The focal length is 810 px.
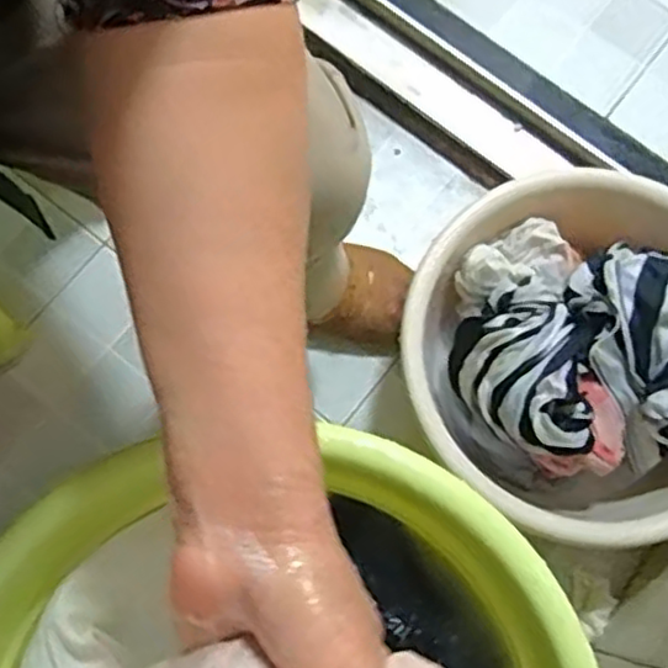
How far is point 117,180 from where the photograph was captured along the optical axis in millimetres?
311

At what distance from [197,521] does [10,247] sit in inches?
23.00

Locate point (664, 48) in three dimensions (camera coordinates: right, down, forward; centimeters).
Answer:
(34.4, -29.6, 84.5)

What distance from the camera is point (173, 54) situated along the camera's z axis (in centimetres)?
29.0

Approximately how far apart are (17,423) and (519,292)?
19.19 inches

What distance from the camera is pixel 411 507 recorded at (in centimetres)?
48.2

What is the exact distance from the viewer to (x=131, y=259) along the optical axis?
1.026ft

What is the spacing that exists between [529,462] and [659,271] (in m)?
0.206

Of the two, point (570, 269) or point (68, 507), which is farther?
point (570, 269)

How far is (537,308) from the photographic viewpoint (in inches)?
27.03

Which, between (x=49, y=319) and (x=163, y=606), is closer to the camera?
(x=163, y=606)

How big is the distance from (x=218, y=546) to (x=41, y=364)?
0.567m

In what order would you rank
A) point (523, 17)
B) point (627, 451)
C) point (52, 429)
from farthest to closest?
point (523, 17) > point (52, 429) > point (627, 451)

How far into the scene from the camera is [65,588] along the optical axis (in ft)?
1.510

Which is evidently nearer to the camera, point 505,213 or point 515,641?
point 515,641

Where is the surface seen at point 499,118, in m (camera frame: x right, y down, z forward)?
(0.170, -0.219, 0.831)

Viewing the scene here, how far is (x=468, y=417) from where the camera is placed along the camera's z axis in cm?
73.6

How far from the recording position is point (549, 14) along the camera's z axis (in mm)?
869

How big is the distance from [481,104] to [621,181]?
18.6cm

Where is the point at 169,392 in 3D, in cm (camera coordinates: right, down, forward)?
(-6.1, 2.2, 30.2)

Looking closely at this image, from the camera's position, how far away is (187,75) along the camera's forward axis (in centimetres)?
29.0

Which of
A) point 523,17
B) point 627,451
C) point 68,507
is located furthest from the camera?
point 523,17

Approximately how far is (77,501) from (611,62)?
2.290 feet
